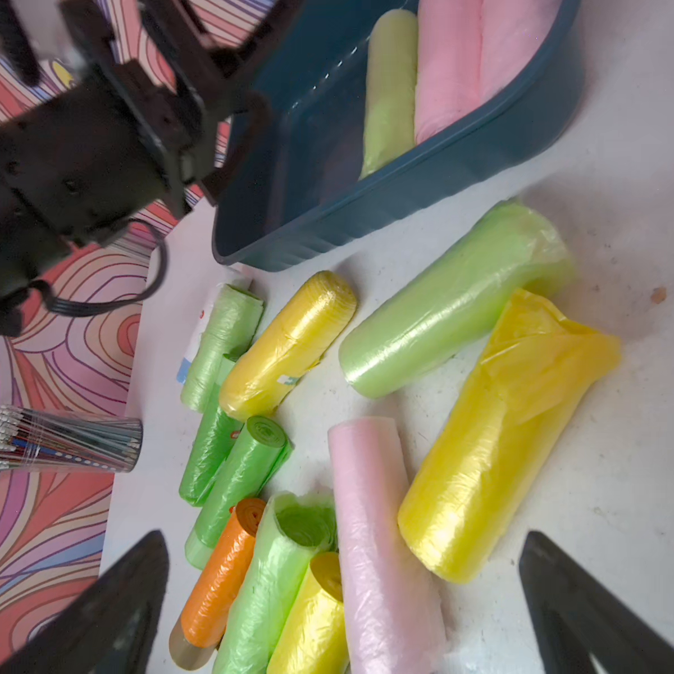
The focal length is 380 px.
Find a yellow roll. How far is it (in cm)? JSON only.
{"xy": [543, 359], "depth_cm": 17.6}
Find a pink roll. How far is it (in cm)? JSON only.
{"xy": [389, 588], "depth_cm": 21.4}
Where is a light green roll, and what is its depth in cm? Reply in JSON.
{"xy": [393, 40], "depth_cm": 30.4}
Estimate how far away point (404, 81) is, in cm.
29.0
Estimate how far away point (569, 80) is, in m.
0.206
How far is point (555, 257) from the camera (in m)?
0.190
